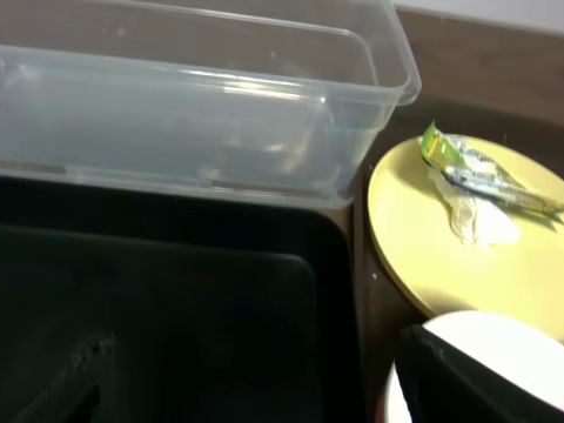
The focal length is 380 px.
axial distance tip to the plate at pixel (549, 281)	0.15 m.
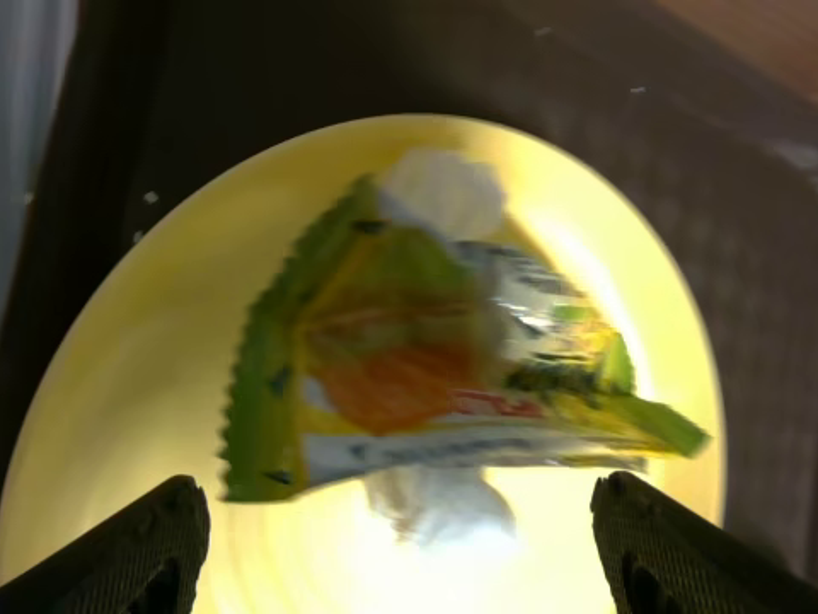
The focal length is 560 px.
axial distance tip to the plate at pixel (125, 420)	0.02 m.
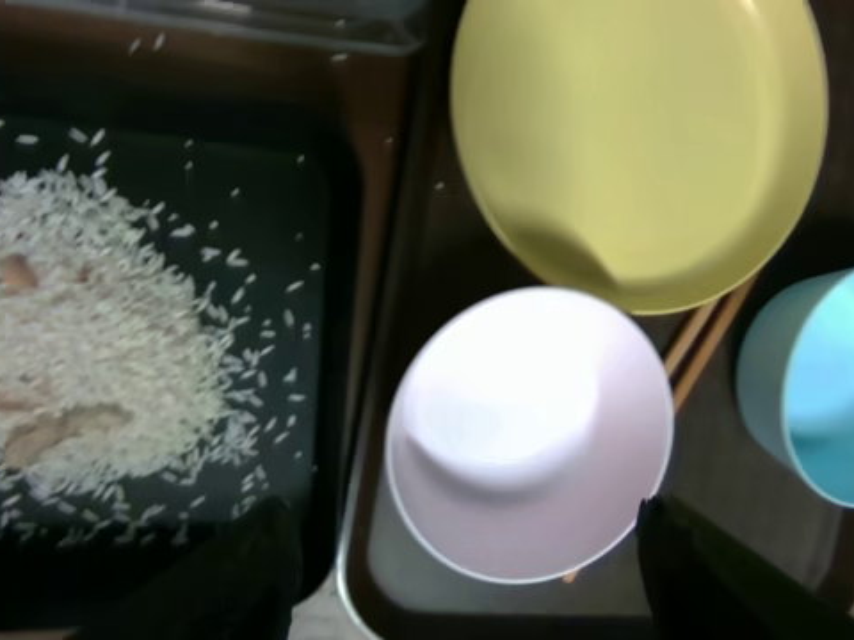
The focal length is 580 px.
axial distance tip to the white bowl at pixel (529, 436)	0.15 m.
